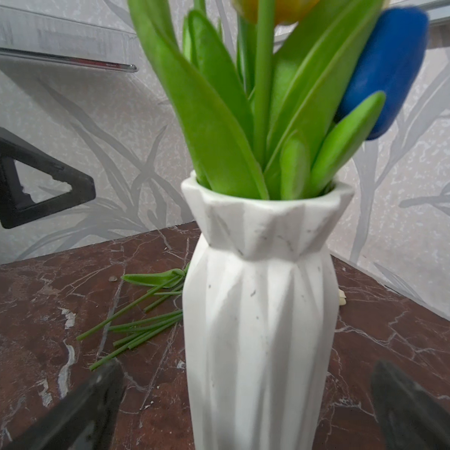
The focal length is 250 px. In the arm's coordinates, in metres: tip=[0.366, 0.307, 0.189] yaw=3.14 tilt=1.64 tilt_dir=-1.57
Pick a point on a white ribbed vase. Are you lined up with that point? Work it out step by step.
White ribbed vase: at (261, 285)
Spot straight below the gripper: (240, 371)
Error right in the image: about 0.006 m
Error up in the image: about 0.003 m
Image right, in the arm's axes = (cos(yaw), sin(yaw)) = (cos(3.14), sin(3.14)) = (-1.000, 0.002)
Image up, in the arm's axes = (-sin(yaw), cos(yaw)) = (-0.002, -1.000)
Move = error right * image right + error up * image up = 0.006 * (-1.000, 0.002) + 0.003 * (-0.002, -1.000) = (-0.006, -0.003) m
New position = tip + move = (0.366, 0.307) + (-0.006, -0.003) = (0.360, 0.304) m
Length of the move = sqrt((-0.006)^2 + (-0.003)^2) = 0.007 m
Lined up (within 0.02 m)? 0.007 < 0.02, so yes
